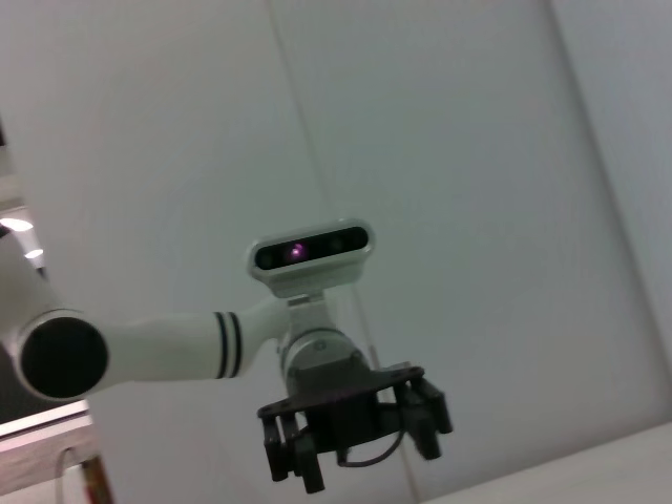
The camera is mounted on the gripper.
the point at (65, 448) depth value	308.7 centimeters
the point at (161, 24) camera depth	78.6 centimeters
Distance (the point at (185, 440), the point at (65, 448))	270.7 centimeters
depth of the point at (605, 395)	87.6 centimeters
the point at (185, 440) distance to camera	74.5 centimeters
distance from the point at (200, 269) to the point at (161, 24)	30.4 centimeters
